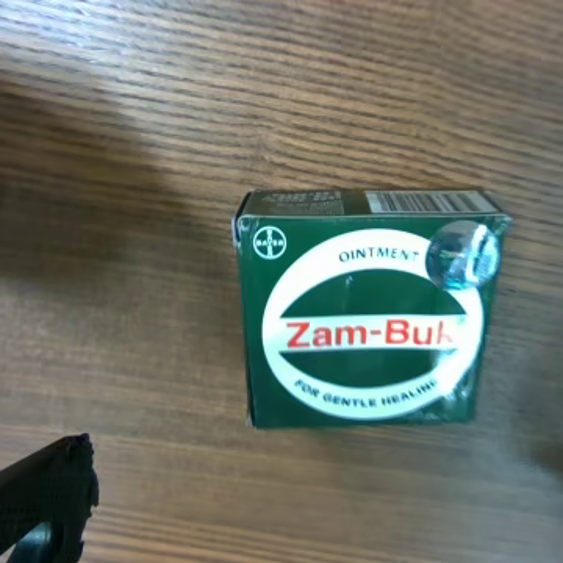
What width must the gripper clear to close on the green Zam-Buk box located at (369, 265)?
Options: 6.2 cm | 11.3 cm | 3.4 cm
6.2 cm
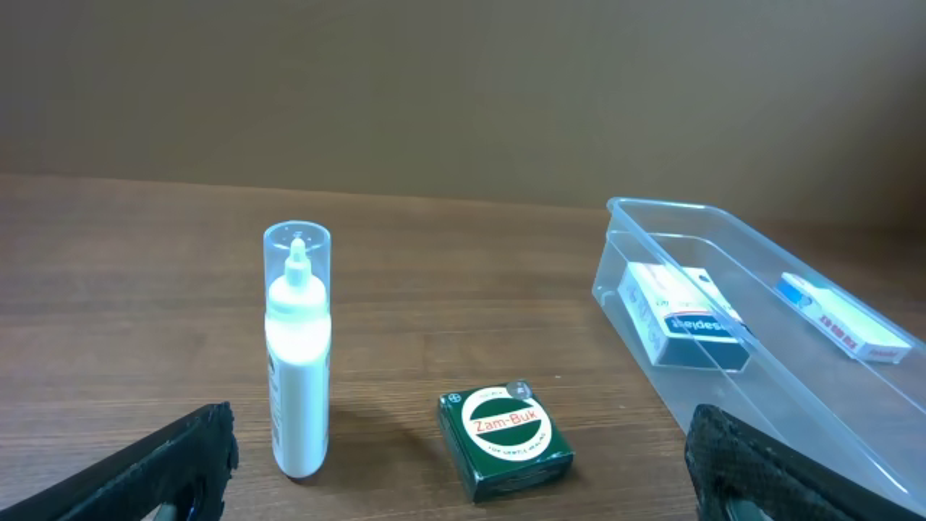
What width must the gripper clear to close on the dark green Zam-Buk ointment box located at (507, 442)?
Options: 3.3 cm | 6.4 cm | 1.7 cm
6.4 cm
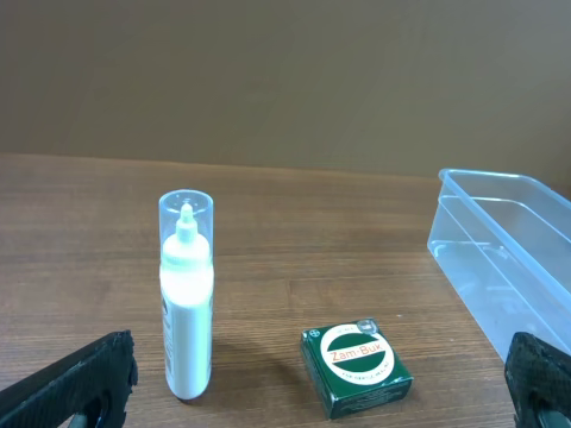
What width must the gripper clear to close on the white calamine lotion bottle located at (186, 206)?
2.7 cm
